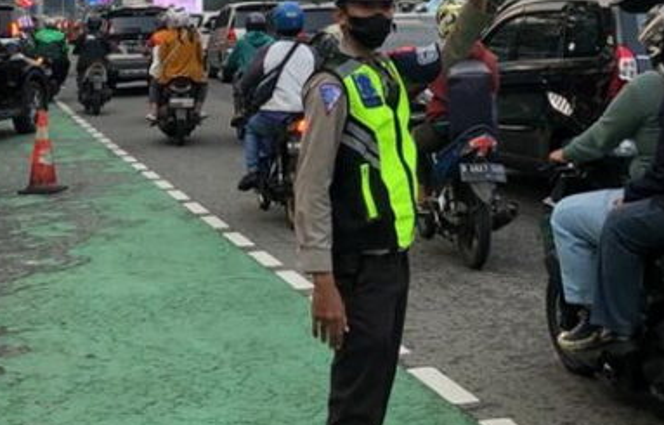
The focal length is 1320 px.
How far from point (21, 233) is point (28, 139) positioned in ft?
27.8

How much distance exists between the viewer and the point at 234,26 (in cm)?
2879

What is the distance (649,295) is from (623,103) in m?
0.81

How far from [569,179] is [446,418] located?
1333 mm

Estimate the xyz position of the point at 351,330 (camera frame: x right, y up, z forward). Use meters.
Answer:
(0.05, -0.33, 3.64)

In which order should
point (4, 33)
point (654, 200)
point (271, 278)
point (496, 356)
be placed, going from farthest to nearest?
point (4, 33) → point (271, 278) → point (496, 356) → point (654, 200)

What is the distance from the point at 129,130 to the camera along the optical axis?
19573mm

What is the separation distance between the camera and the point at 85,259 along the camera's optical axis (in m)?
9.31

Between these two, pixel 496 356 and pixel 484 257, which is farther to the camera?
pixel 484 257

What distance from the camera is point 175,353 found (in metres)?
6.71

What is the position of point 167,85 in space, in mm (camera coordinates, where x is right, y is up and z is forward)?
(-2063, 1585, 16727)

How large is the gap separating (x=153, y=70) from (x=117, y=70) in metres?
9.93

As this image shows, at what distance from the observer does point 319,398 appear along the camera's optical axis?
19.2 ft

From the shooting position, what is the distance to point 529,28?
10.7 m

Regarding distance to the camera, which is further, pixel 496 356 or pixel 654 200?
pixel 496 356

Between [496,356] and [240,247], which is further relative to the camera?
[240,247]

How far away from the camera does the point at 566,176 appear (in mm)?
6107

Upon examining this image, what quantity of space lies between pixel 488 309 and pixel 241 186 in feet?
13.3

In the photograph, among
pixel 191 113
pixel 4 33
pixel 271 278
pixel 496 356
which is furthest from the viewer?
pixel 4 33

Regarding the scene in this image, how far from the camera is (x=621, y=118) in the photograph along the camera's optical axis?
5.43 m

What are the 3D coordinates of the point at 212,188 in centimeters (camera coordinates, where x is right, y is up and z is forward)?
(-118, 24, 1308)

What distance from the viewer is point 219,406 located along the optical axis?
5.76 meters

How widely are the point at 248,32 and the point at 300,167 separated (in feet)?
31.4
